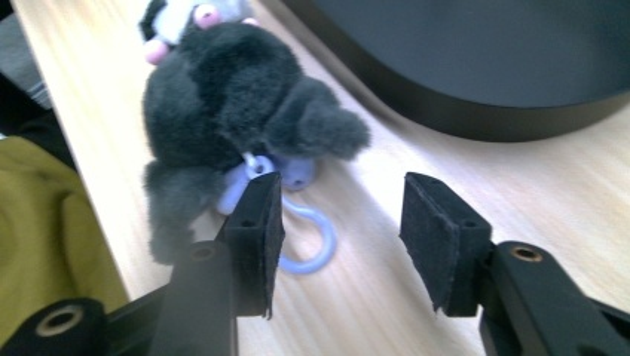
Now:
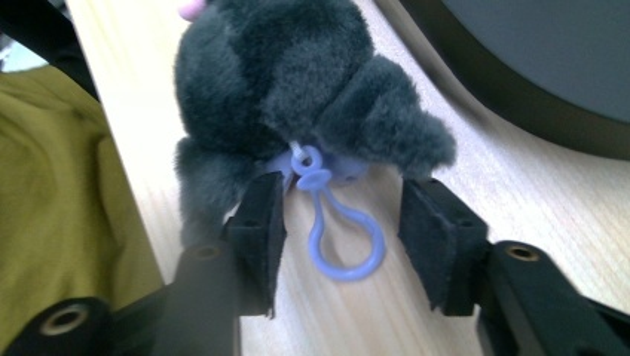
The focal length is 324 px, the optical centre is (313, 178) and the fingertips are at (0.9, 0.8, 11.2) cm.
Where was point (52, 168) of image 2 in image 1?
[13, 226]
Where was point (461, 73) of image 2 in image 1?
[379, 92]
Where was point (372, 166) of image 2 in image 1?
[316, 170]
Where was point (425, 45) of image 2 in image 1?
[350, 76]
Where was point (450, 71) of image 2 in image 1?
[372, 92]
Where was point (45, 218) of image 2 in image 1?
[0, 278]
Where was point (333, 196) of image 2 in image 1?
[286, 198]
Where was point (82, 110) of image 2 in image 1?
[46, 172]
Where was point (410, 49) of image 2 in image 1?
[339, 80]
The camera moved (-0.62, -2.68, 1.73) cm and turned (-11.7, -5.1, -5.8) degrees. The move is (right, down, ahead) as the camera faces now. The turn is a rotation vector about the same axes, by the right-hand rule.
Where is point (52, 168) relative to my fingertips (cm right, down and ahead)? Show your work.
Match in image 1: (13, 226)
Lens distortion: small
With the camera's turn undone = (13, 226) rotated by (11.7, 5.1, 5.8) degrees = (63, 132)
Shift in y = 132 − 168 = -36 px
Pixels from centre = 132 − 178 = -46 px
Depth = (focal length × move down − pixels from centre × move ahead) ÷ shift = (324 × (-2.68) − (-46) × 1.73) ÷ (-36) = (-868.32 − (-79.58)) ÷ (-36) = -788.74 ÷ (-36) = 21.9 cm
Right of the camera ≈ -17.9 cm
Down from the camera ≈ -0.7 cm
Offset = (right, down, depth) − fingertips = (-17.9, -0.7, 21.9) − (0.9, 0.8, 11.2) = (-18.8, -1.5, 10.7) cm
Is that point where the fingertips would close? no
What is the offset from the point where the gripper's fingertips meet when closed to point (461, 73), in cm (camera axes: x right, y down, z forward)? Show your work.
Match in image 1: (379, 92)
Lens distortion: small
With the camera's turn undone = (379, 92) rotated by (11.7, 5.1, 5.8) degrees = (429, 23)
Shift in y = 23 − 73 = -50 px
Pixels from centre = 23 − 178 = -155 px
Depth = (focal length × move down − pixels from centre × move ahead) ÷ shift = (324 × (-2.68) − (-155) × 1.73) ÷ (-50) = (-868.32 − (-268.15)) ÷ (-50) = -600.17 ÷ (-50) = 12.0 cm
Right of the camera = (x − centre x) × depth ÷ focal length = (461 − 313) × 12.0 ÷ 324 = 5.5 cm
Down from the camera = (y − centre y) × depth ÷ focal length = (73 − 178) × 12.0 ÷ 324 = -3.9 cm
Offset = (right, down, depth) − fingertips = (5.5, -3.9, 12.0) − (0.9, 0.8, 11.2) = (4.6, -4.7, 0.8) cm
Is that point where the fingertips would close? no
